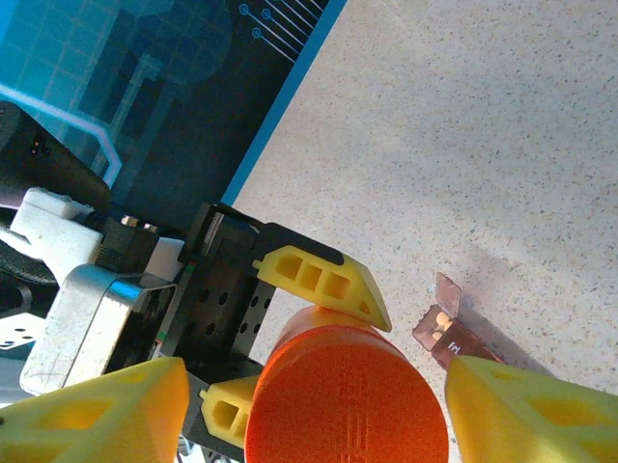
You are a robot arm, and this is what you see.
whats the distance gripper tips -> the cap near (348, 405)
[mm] 10 millimetres
